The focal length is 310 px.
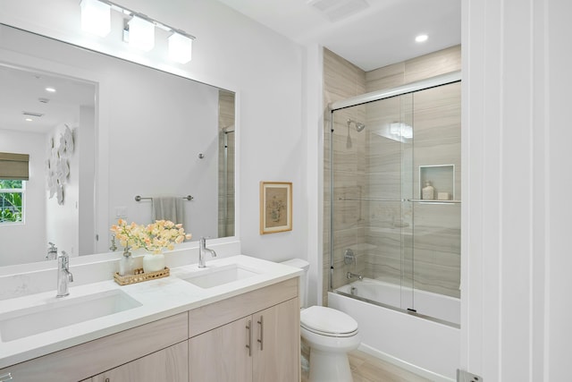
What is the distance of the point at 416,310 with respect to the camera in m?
2.33

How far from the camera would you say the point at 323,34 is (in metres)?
2.48

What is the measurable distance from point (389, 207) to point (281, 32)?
5.64ft

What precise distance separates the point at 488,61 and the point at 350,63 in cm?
275

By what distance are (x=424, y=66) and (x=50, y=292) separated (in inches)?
127

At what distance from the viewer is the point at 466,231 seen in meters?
0.55

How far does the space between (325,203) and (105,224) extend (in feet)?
5.66

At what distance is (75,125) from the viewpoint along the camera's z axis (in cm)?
152

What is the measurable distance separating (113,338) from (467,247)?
113 centimetres

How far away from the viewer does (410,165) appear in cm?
258

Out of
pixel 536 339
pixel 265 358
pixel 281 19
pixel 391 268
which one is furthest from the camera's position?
pixel 391 268

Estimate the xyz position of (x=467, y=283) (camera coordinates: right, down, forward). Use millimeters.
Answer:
(323, 164, 544)

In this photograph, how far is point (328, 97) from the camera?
2746 mm

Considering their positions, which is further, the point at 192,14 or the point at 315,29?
the point at 315,29

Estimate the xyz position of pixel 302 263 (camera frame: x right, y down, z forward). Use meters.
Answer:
(0.13, 0.59, 2.49)

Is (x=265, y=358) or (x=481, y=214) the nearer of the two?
(x=481, y=214)

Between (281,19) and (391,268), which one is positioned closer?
(281,19)

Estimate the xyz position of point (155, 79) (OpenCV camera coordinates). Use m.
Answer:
(-0.75, -0.64, 1.76)

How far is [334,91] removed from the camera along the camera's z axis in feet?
9.25

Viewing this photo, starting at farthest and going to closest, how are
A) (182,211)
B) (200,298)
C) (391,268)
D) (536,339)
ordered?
(391,268) > (182,211) > (200,298) > (536,339)

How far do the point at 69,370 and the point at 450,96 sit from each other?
8.98ft

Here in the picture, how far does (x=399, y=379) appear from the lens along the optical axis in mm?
2098

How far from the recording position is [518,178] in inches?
19.0
